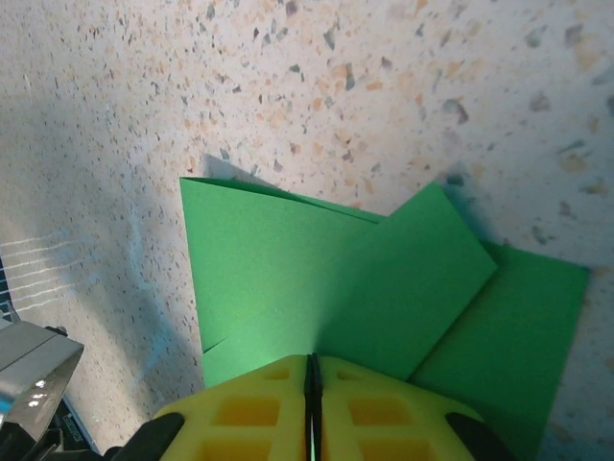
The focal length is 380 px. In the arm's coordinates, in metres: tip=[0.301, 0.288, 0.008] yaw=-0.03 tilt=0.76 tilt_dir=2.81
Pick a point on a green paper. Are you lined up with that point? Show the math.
Green paper: pixel (497, 362)
Going straight down, the gripper lands at: (320, 369)
Offset right in the picture ~ 0.040 m
Offset up in the picture ~ 0.020 m
Picture right, in the arm's axes = (cos(yaw), sin(yaw)) = (cos(-0.03), sin(-0.03)) = (1.000, -0.030)
Picture up, in the arm's axes = (-sin(yaw), cos(yaw)) = (0.030, 1.000)
Move = offset right * picture right + offset up * picture up = 0.040 * (1.000, -0.030) + 0.020 * (0.030, 1.000) = (0.041, 0.019) m
Goal = tip + move = (0.301, 0.288) + (0.041, 0.019) = (0.342, 0.307) m
Distance to move = sqrt(0.041**2 + 0.019**2) = 0.045 m
Lined up (within 0.02 m)? 0.045 >= 0.02, so no
